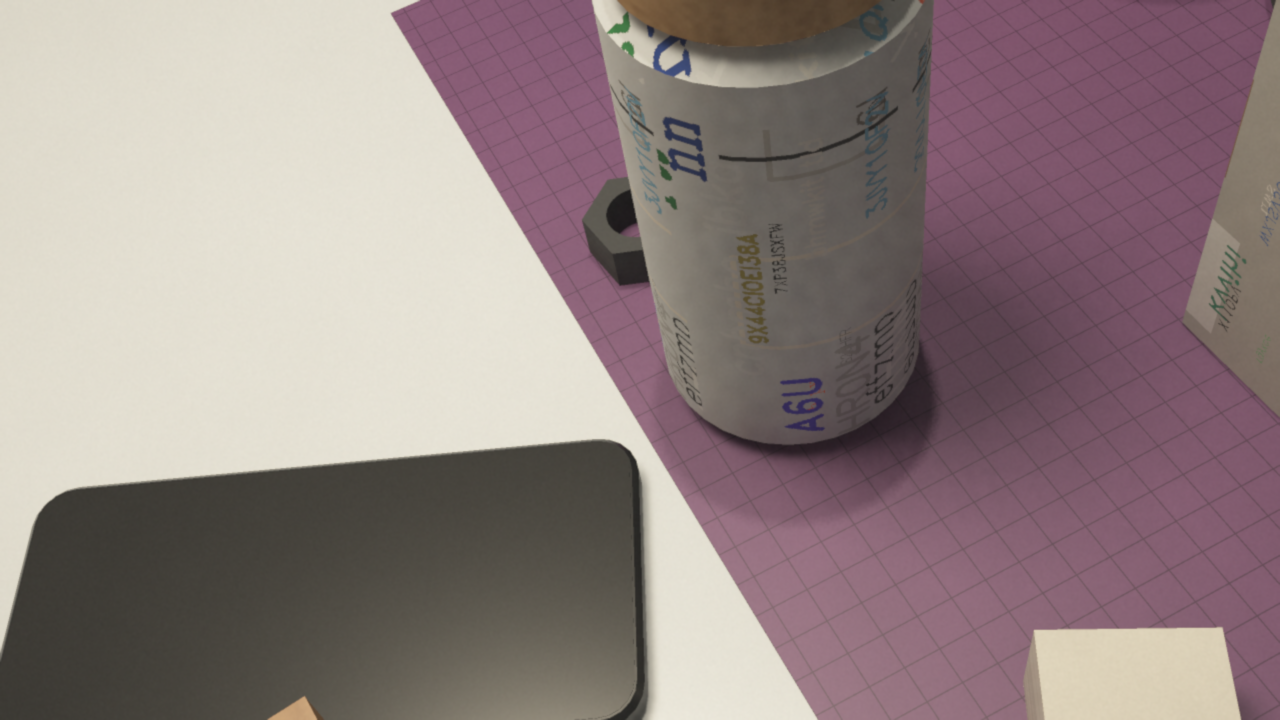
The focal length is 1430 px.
Looking at this photo, what's the depth of the spot at 931,281?
362 mm
Roughly how far is the spot at 4,306 from the spot at 931,281 in the actual scene?
255 mm
closer to camera: the spot at 597,86 or the spot at 556,482?
the spot at 556,482
need distance the spot at 81,695 to the spot at 556,482
116 mm
